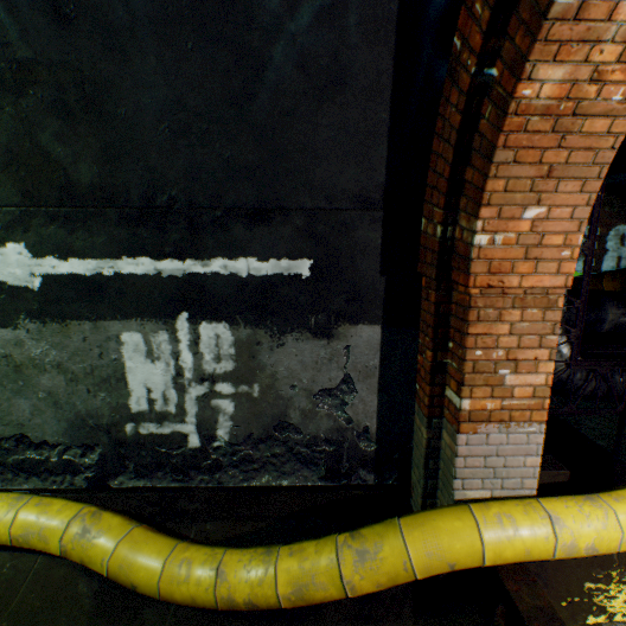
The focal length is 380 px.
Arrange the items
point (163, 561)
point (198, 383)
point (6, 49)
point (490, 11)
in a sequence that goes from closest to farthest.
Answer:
point (490, 11) < point (6, 49) < point (163, 561) < point (198, 383)

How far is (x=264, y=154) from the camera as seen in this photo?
2872 millimetres

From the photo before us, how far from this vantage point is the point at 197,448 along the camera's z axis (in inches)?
138

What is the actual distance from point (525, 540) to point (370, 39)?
3.35 meters

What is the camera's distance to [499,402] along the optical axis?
2.66m

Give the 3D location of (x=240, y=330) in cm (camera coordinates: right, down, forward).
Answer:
(-62, 16, 332)

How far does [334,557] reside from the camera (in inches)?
99.7

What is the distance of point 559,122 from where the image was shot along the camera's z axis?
2.06 metres

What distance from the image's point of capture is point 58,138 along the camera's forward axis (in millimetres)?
2855

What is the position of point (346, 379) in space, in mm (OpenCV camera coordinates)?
(314, 617, 3377)

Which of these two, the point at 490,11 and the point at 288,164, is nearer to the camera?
the point at 490,11

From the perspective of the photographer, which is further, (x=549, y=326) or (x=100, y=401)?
(x=100, y=401)

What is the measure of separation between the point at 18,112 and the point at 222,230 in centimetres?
148

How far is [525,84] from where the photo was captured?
1937mm

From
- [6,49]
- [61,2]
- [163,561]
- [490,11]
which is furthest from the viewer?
[163,561]

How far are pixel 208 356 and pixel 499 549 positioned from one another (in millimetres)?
2667

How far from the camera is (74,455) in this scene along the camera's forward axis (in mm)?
3553

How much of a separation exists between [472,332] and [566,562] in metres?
2.33

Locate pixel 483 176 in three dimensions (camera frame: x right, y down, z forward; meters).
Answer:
(1.04, -0.82, 2.31)

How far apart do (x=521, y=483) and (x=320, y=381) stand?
5.87 ft

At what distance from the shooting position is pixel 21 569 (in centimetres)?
316

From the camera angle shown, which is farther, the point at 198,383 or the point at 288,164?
the point at 198,383

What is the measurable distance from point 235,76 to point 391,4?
1.02 meters
